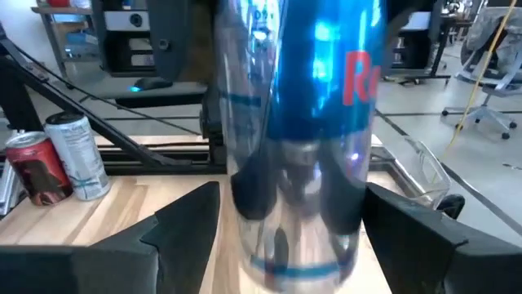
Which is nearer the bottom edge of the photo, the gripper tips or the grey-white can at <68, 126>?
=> The gripper tips are closer to the bottom edge than the grey-white can at <68, 126>.
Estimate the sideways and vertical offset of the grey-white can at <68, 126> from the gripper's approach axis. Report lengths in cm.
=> It's 32.3 cm left and 5.7 cm down.
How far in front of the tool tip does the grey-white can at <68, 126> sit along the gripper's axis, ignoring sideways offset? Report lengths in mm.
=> That'd be 303 mm.
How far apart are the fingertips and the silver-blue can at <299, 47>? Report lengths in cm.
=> 6.0 cm away.
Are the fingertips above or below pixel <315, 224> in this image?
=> In the image, the fingertips are above pixel <315, 224>.
